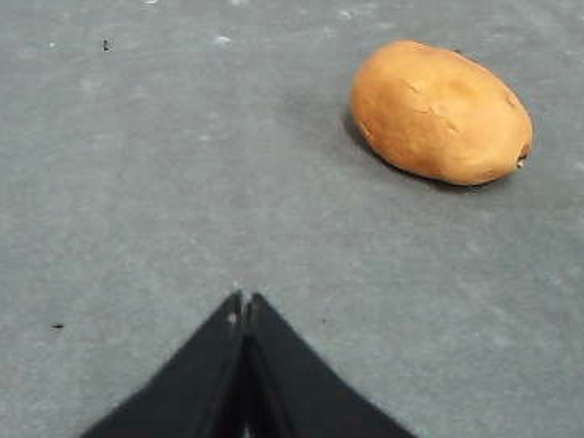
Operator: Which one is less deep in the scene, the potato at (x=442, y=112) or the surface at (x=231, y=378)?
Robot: the surface at (x=231, y=378)
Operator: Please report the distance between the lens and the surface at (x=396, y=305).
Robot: about 29.7 centimeters
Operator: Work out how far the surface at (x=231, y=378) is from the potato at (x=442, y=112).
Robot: about 25.4 centimeters
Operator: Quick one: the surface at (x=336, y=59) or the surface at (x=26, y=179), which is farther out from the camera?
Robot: the surface at (x=336, y=59)
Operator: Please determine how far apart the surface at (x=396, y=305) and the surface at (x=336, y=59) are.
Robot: about 22.3 centimeters
